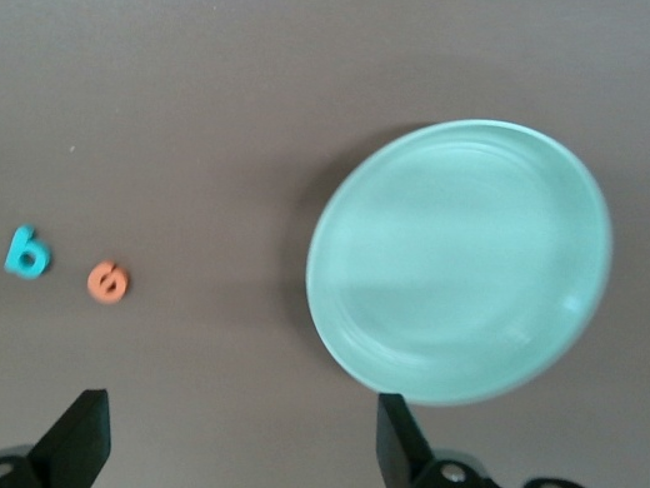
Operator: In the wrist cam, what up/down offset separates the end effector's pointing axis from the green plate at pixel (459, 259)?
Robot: Up: 19 millimetres
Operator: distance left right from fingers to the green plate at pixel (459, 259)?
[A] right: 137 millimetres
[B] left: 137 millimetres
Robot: A
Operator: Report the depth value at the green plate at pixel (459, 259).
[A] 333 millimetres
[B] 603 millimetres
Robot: A
